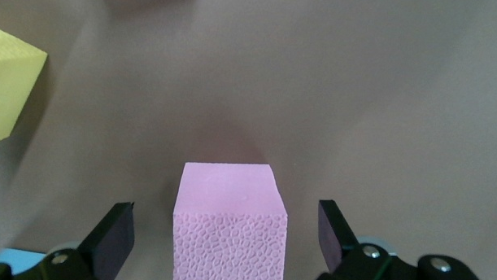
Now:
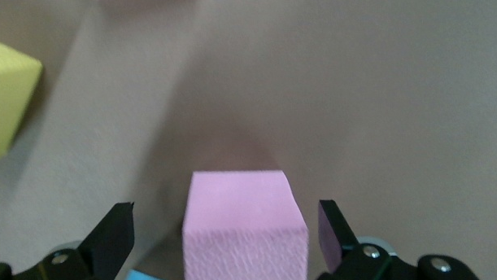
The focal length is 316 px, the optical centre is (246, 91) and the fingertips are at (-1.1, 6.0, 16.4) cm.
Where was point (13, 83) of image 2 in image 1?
[20, 71]
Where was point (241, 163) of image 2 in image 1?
[231, 156]
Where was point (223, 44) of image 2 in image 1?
[218, 43]
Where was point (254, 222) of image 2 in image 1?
[239, 208]
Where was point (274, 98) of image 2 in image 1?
[264, 96]
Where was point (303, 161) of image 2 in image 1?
[289, 156]
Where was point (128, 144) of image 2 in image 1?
[125, 135]
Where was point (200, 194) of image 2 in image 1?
[191, 181]
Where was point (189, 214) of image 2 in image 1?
[179, 199]
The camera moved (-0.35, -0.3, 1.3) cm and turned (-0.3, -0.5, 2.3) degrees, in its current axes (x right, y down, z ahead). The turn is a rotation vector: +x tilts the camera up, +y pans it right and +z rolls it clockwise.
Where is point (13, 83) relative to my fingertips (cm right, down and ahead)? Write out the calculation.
Match in image 1: (20, 71)
Lens distortion: small, but there's too little parallax to triangulate reliably
Depth by eye: about 16.4 cm
Right of the camera: about -12.3 cm
Down from the camera: about -0.4 cm
From the fingertips = (right, down, depth) - fingertips = (-12.3, -0.4, 16.4) - (-1.1, 6.0, 16.4) = (-11.2, -6.4, 0.0) cm
Would closing now pinch that exact spot? no
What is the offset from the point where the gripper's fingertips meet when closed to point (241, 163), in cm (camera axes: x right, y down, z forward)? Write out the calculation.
Match in image 1: (231, 156)
Lens distortion: small
Corrected for the turn = (231, 156) rotated by (0.3, 0.5, -2.3) degrees = (236, 155)
Shift in y = 155 - 163 = -8 px, too small to triangulate
Depth by eye: about 20.6 cm
Right of the camera = (x - centre x) * depth / focal length = (241 - 246) * 20.6 / 316 = -0.3 cm
Down from the camera = (y - centre y) * depth / focal length = (163 - 91) * 20.6 / 316 = 4.7 cm
From the fingertips = (right, down, depth) - fingertips = (-0.3, 4.7, 20.6) - (-1.1, 6.0, 16.4) = (0.8, -1.3, 4.2) cm
Would closing now pinch that exact spot? no
